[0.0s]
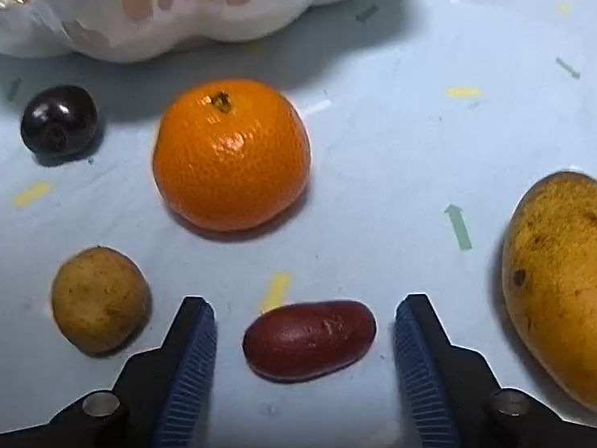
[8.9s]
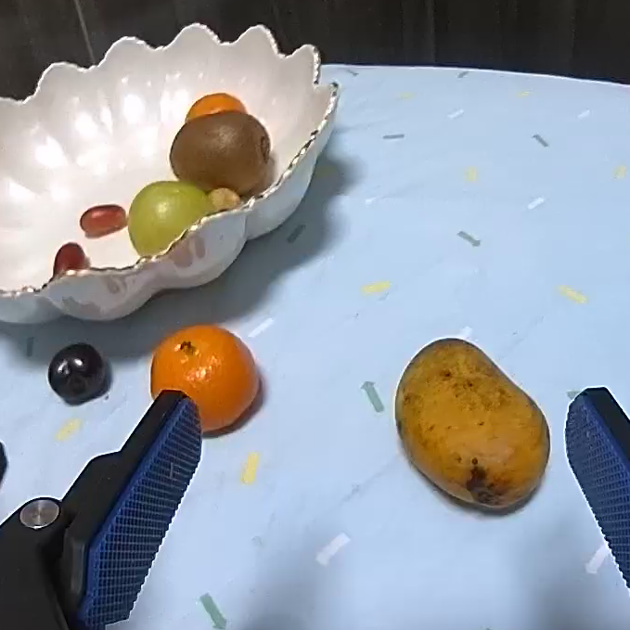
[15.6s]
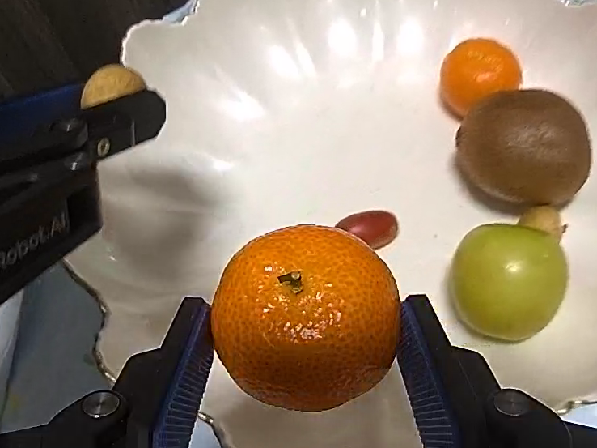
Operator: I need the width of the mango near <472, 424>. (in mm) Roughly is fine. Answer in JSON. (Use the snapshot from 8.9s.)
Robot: {"estimate_mm": 47}
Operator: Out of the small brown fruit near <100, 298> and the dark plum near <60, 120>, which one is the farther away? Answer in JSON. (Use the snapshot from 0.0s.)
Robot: {"estimate": "dark plum"}
